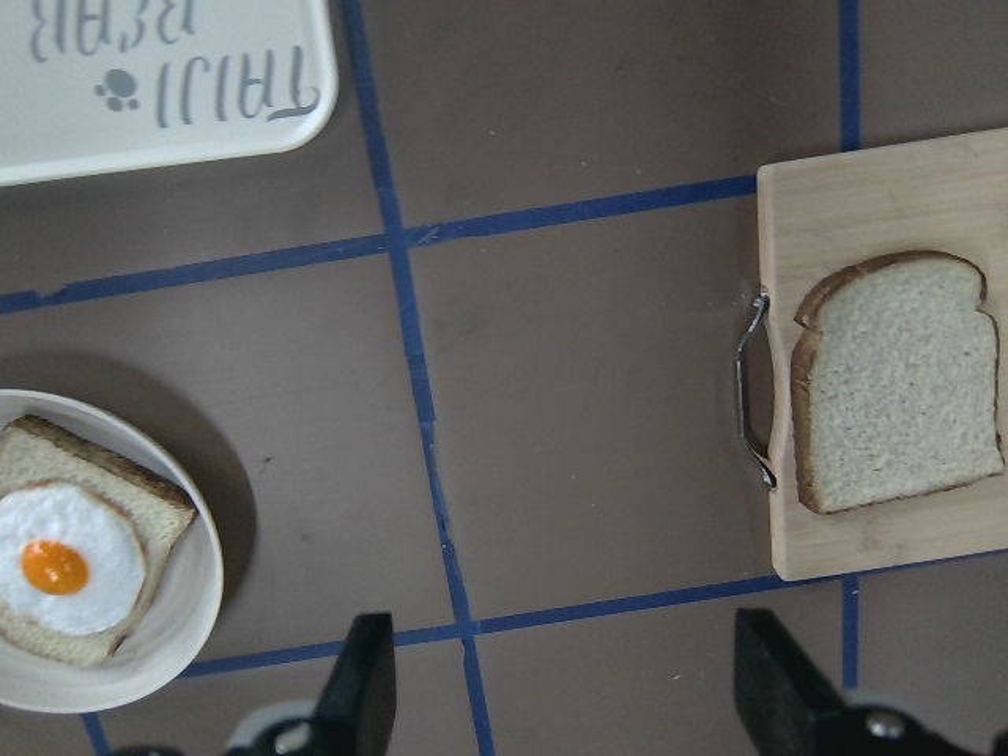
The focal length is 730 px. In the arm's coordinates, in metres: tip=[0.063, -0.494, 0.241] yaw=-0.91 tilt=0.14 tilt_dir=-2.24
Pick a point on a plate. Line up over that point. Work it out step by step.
Plate: pixel (169, 637)
Spot straight below the gripper: (514, 375)
Offset right in the image ≈ -0.206 m
Offset up in the image ≈ -0.151 m
Image right, in the arm's axes = (cos(yaw), sin(yaw)) = (cos(-0.91), sin(-0.91)) = (0.614, -0.790)
Image up, in the arm's axes = (-sin(yaw), cos(yaw)) = (0.790, 0.614)
Move = offset right × image right + offset up × image up = -0.206 × (0.614, -0.790) + (-0.151) × (0.790, 0.614) = (-0.246, 0.070) m
Target = tip + move = (0.063, -0.494) + (-0.246, 0.070) = (-0.183, -0.424) m
Length of the move = √((-0.246)² + 0.070²) = 0.256 m
Already lined up (within 0.02 m)? 0.256 ≥ 0.02, so no
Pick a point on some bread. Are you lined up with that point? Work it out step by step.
Bread: pixel (893, 361)
Spot straight below the gripper: (514, 375)
Offset right in the image ≈ 0.200 m
Offset up in the image ≈ 0.006 m
Image right, in the arm's axes = (cos(yaw), sin(yaw)) = (cos(-0.91), sin(-0.91)) = (0.614, -0.790)
Image up, in the arm's axes = (-sin(yaw), cos(yaw)) = (0.790, 0.614)
Move = offset right × image right + offset up × image up = 0.200 × (0.614, -0.790) + 0.006 × (0.790, 0.614) = (0.128, -0.154) m
Target = tip + move = (0.063, -0.494) + (0.128, -0.154) = (0.191, -0.648) m
Length of the move = √(0.128² + (-0.154)²) = 0.200 m
Lined up (within 0.02 m)? 0.200 ≥ 0.02, so no
